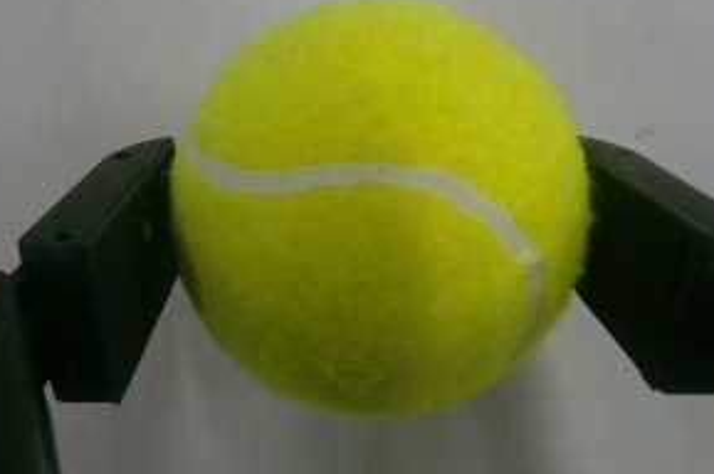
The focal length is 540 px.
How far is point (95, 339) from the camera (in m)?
0.069
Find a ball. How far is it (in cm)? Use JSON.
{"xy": [381, 213], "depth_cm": 6.3}
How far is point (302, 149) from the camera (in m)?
0.066
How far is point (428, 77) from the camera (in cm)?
6.7
